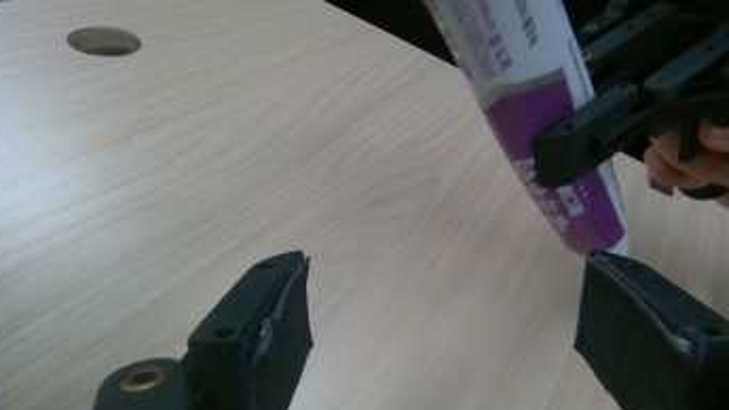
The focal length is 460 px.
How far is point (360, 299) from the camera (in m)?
0.251
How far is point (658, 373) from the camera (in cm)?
7.1
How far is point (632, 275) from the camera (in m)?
0.082
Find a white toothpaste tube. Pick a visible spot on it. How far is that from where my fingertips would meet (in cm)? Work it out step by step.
Where the fingertips would meet: at (438, 284), depth ≈ 11.4 cm
White toothpaste tube: at (510, 36), depth ≈ 13.0 cm
Forward = object depth - fingertip depth = 13.0 - 11.4 = 1.6 cm
Right of the fingertips ≈ 2.2 cm
Down from the fingertips ≈ -6.9 cm
Straight-line distance = √(forward² + right² + down²) = √(1.6² + 2.2² + (-6.9)²) = 7.4 cm
